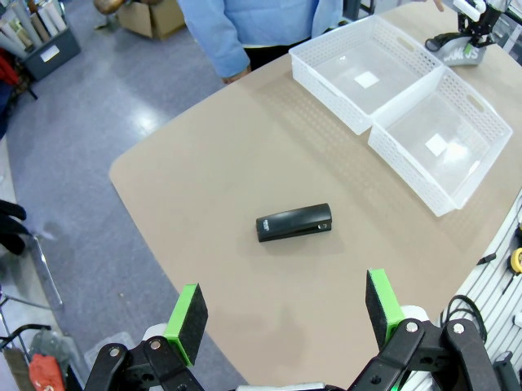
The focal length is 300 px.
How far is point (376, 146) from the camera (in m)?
0.510
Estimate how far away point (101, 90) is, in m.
1.861
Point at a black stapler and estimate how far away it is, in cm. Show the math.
Location: (294, 222)
Opposite edges: (256, 229), (331, 216)
Size in the image = √((331 − 256)² + (229 − 216)²) = 76 px
Physical size ≈ 11.4 cm
Distance = focal length × physical size ÷ size in the image = 300 × 11.4 ÷ 76 = 45.0 cm
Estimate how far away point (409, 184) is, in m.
0.494
